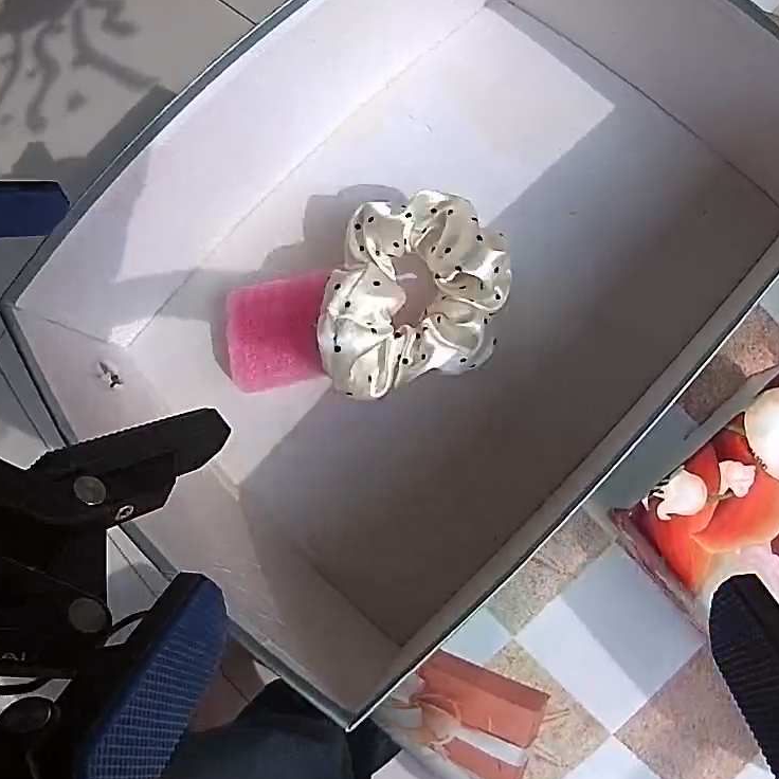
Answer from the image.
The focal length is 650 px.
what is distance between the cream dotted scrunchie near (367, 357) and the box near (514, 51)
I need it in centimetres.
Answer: 18 centimetres
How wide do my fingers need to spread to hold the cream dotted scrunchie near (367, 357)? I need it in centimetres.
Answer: 7 centimetres
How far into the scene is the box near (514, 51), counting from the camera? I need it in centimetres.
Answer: 30 centimetres
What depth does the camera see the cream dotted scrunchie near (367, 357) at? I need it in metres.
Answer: 0.25 metres
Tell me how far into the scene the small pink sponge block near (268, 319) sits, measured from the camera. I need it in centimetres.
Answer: 27 centimetres
